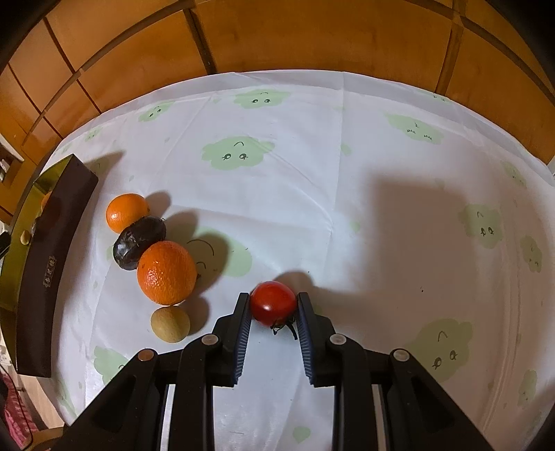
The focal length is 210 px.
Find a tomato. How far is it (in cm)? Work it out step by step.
Pixel: (273, 303)
Opposite edges: (273, 332), (274, 280)
Size in pixels = sqrt((274 - 273)^2 + (332 - 280)^2) = 52 px
Actual size: about 2.9 cm
Distance = focal length * actual size / size in pixels = 210 * 2.9 / 52 = 11.7 cm
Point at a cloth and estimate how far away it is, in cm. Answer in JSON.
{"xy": [312, 180], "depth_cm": 15.5}
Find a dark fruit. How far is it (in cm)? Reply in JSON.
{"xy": [139, 243], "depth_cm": 11.8}
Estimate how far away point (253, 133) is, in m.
0.18
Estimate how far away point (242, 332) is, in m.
0.09
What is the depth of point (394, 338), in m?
0.10
